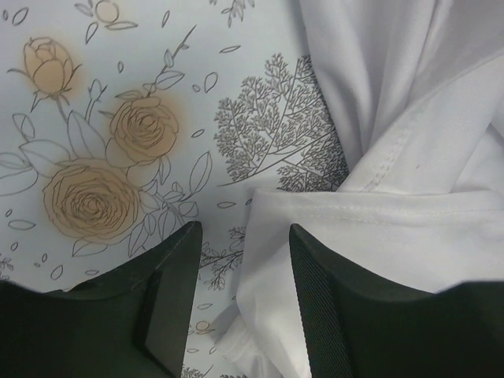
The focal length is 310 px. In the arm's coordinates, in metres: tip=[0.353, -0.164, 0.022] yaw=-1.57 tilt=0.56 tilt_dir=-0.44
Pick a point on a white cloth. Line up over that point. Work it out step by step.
White cloth: at (410, 71)
Where the gripper would land: (239, 222)
Gap right in the image: about 0.060 m
Gap up in the image: about 0.072 m
Image right, in the arm's axes = (cos(yaw), sin(yaw)) = (cos(-1.57), sin(-1.57)) = (0.001, -1.000)
Image up, in the arm's axes = (-sin(yaw), cos(yaw)) = (1.000, 0.001)
Move = gap right * image right + gap up * image up = 0.060 * (0.001, -1.000) + 0.072 * (1.000, 0.001) = (0.072, -0.060) m
Target = tip + move = (0.353, -0.164) + (0.072, -0.060) = (0.425, -0.224) m
Length of the move = sqrt(0.072^2 + (-0.060)^2) = 0.094 m
Lined up before moving (within 0.02 m)? 0.094 >= 0.02, so no
